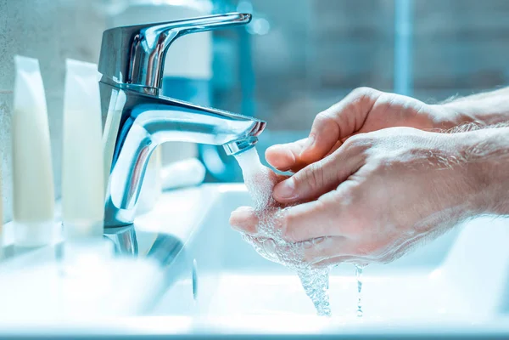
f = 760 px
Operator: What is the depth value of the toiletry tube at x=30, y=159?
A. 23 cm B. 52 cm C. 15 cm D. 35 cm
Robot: B. 52 cm
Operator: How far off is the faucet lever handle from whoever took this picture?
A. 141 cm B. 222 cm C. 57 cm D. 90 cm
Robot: C. 57 cm
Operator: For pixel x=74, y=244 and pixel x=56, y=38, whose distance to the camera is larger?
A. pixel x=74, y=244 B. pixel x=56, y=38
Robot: B. pixel x=56, y=38
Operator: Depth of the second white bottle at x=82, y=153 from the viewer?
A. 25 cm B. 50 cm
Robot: B. 50 cm
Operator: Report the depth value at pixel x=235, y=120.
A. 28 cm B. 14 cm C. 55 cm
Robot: C. 55 cm
